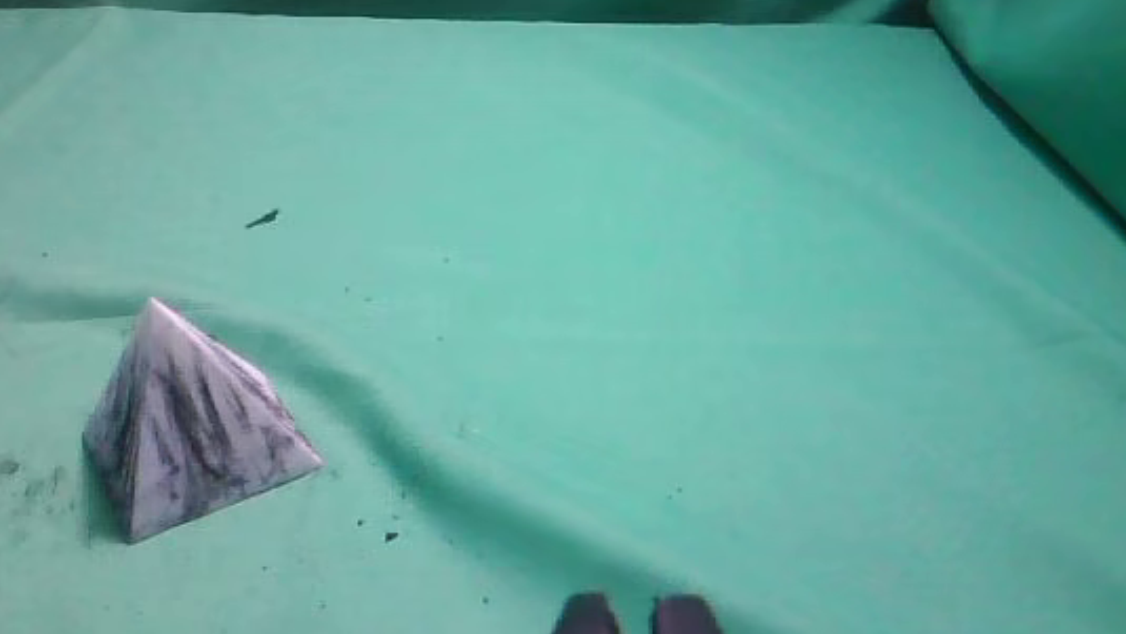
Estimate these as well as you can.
Q1. For my lab report, what is the width of the pyramid? (in cm) A rough figure will do. Write numbers in words.
A1. six centimetres

